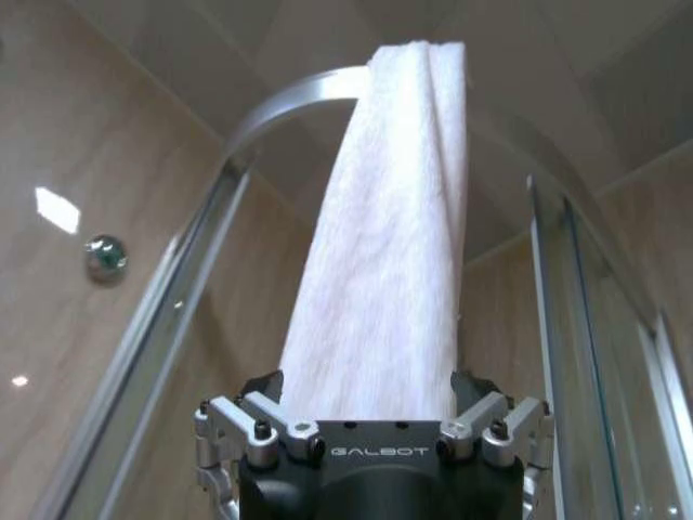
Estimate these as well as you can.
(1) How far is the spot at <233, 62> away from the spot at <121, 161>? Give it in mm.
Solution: 370
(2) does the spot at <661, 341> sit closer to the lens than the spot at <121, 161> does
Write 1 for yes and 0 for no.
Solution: 1
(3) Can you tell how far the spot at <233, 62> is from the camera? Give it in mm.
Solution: 1008
